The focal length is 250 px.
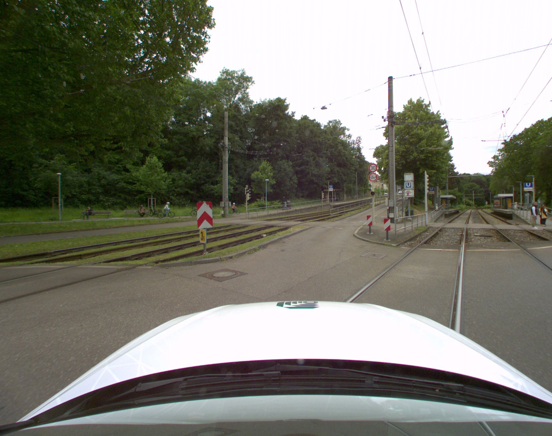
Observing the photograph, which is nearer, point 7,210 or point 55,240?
point 55,240

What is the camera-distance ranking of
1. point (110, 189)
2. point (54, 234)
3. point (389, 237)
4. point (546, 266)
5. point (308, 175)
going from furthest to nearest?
point (308, 175) → point (110, 189) → point (54, 234) → point (389, 237) → point (546, 266)

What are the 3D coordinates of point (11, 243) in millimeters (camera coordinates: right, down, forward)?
(-10861, 998, 11380)

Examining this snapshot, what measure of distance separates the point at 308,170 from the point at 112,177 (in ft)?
94.8

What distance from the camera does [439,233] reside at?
583 inches

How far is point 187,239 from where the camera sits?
1315 centimetres

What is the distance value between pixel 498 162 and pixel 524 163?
2260 centimetres

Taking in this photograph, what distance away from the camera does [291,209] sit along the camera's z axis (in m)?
35.0

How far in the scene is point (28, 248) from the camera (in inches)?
401

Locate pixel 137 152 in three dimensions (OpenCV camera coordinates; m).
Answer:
(-10.32, -4.87, 19.63)

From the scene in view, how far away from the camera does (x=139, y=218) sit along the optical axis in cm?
2284

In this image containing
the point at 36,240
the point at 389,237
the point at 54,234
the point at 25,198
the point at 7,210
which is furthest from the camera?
the point at 25,198

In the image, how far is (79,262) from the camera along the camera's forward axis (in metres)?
7.54

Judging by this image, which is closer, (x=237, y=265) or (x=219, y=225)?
(x=237, y=265)

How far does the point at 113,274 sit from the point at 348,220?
17.5m

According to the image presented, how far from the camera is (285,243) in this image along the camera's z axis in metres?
10.1

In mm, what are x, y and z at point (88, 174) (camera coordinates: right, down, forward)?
(-24120, -5616, 34480)

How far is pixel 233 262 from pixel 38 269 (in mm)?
4656

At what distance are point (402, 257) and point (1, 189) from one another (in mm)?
40606

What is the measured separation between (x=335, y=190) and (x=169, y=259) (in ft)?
161

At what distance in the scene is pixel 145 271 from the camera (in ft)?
20.3

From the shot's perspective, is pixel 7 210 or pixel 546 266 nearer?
pixel 546 266

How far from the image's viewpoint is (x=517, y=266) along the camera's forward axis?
232 inches
